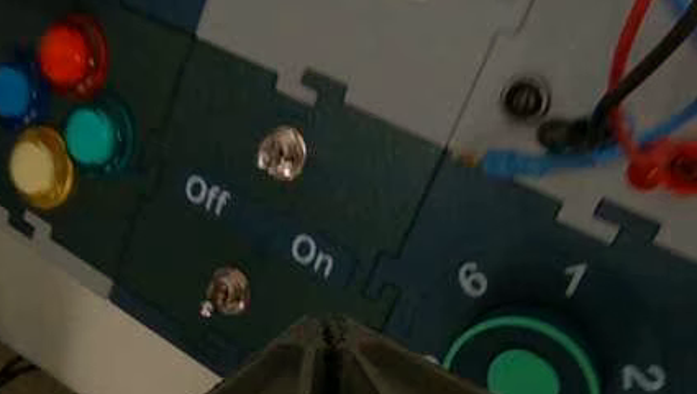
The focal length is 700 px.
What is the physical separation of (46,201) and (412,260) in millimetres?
157

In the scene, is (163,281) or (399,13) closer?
(399,13)

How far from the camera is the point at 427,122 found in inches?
8.40

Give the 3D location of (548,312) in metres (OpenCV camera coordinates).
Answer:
(0.055, 0.032, 0.197)

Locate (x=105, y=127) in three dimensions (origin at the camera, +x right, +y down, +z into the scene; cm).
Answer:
(-9.2, -2.6, 25.6)

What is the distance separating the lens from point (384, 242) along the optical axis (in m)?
0.221

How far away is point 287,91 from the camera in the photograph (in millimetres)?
232

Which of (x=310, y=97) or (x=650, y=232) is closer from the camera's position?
(x=650, y=232)

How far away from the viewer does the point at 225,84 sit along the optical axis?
242mm

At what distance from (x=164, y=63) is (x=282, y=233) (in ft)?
0.256

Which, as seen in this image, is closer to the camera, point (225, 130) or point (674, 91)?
point (674, 91)

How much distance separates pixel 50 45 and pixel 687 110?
0.724 ft

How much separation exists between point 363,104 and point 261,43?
0.141 feet

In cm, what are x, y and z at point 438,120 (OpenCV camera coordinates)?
(2.6, -2.3, 21.2)

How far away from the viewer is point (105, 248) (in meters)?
0.270

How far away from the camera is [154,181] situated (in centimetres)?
25.7

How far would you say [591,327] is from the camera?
199mm

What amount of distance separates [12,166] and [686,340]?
251mm

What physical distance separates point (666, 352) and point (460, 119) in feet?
0.277

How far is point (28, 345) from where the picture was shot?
0.404m

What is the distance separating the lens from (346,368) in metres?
0.116
